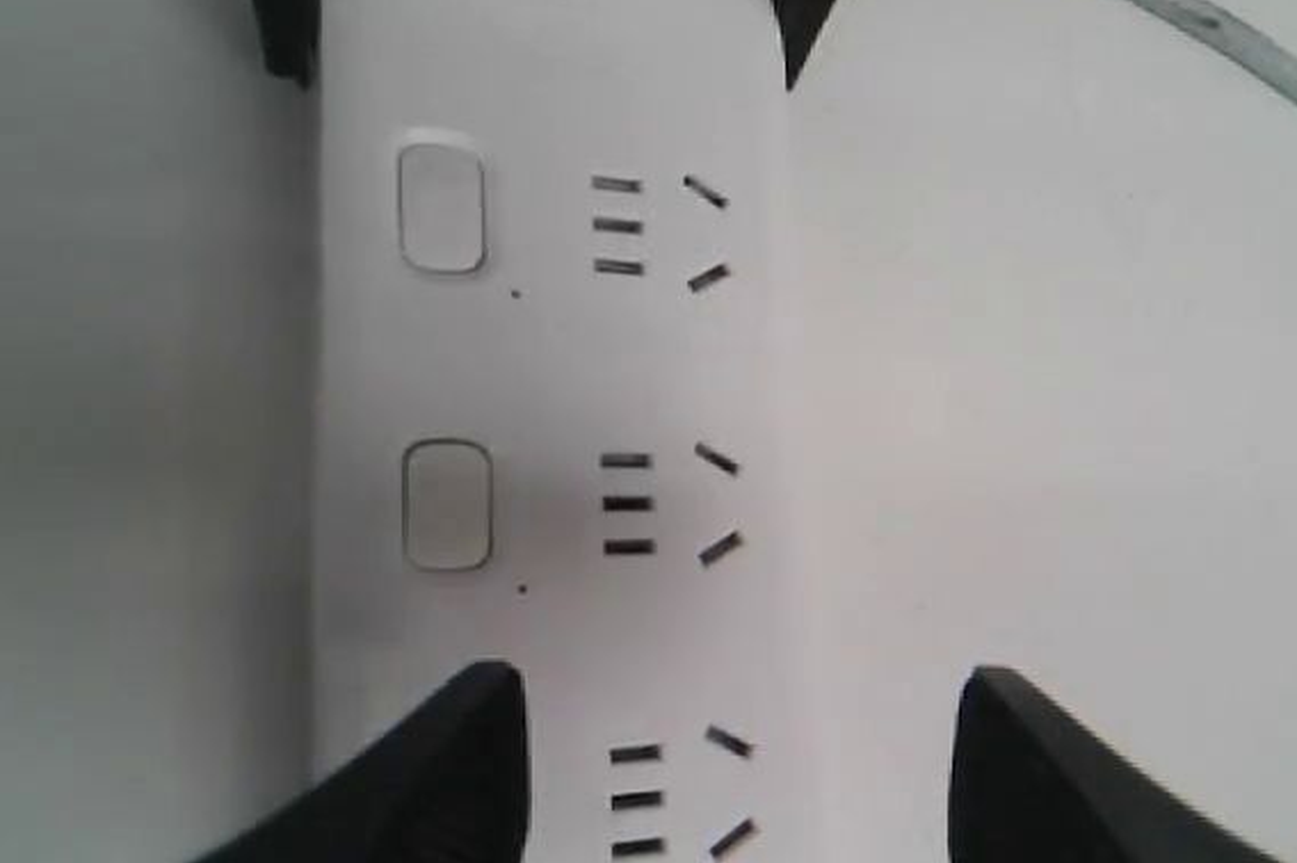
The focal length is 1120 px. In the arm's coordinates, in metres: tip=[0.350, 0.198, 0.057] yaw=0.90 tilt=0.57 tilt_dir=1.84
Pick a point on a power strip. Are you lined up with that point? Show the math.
Power strip: at (663, 377)
Going straight down, the gripper lands at: (640, 758)
Offset right in the image ~ 0.003 m
Offset up in the image ~ 0.054 m
Image right, in the arm's axes = (cos(yaw), sin(yaw)) = (cos(0.90), sin(0.90)) = (0.622, 0.783)
Image up, in the arm's axes = (-sin(yaw), cos(yaw)) = (-0.783, 0.622)
Move = offset right * image right + offset up * image up = 0.003 * (0.622, 0.783) + 0.054 * (-0.783, 0.622) = (-0.040, 0.036) m
New position = tip + move = (0.350, 0.198) + (-0.040, 0.036) = (0.310, 0.234) m
Distance to move = sqrt((-0.040)**2 + 0.036**2) = 0.054 m
Lined up (within 0.02 m)? 0.054 >= 0.02, so no
